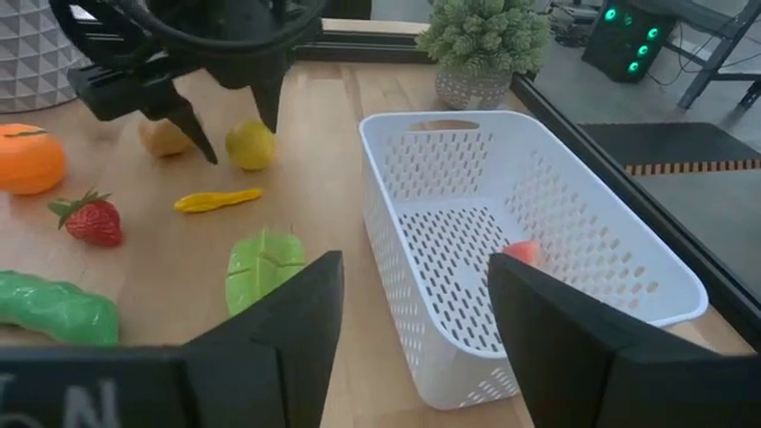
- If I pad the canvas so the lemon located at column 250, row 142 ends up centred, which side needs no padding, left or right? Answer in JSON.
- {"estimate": "right"}
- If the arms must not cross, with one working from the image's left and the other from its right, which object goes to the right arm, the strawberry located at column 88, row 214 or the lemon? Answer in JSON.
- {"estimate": "the lemon"}
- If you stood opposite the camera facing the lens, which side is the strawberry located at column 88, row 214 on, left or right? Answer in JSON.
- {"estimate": "right"}
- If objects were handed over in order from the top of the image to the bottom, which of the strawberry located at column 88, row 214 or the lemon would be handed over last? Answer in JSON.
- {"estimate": "the strawberry"}
